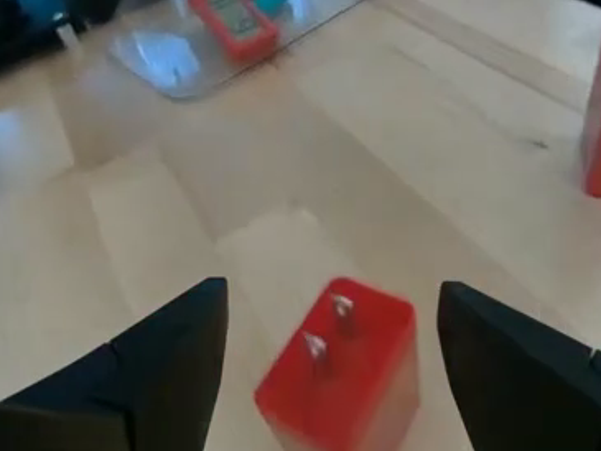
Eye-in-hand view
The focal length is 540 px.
Guess how far the spot at pixel (60,4) is from the lens. 441 millimetres
Guess how far the spot at pixel (302,180) is from the lens. 274 millimetres
Guess how far the spot at pixel (63,48) is from the lens. 440 millimetres
